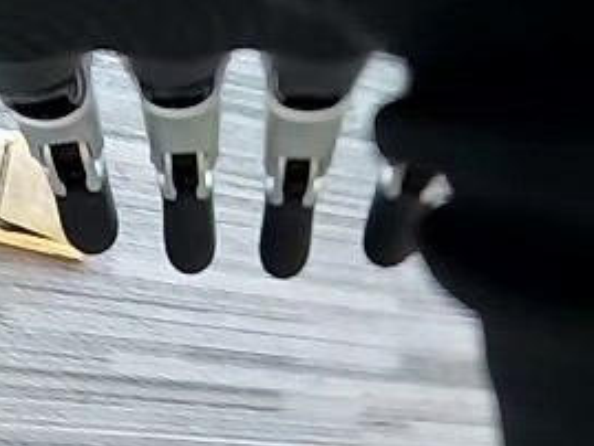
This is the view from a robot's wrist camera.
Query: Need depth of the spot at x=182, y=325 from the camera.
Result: roughly 26.5 inches
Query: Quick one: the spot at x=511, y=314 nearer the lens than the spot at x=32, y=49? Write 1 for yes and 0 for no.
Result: 1
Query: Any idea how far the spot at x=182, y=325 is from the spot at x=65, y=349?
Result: roughly 4.5 inches
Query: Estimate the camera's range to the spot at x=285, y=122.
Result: roughly 6.1 inches
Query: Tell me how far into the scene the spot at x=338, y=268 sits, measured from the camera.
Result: roughly 30.5 inches
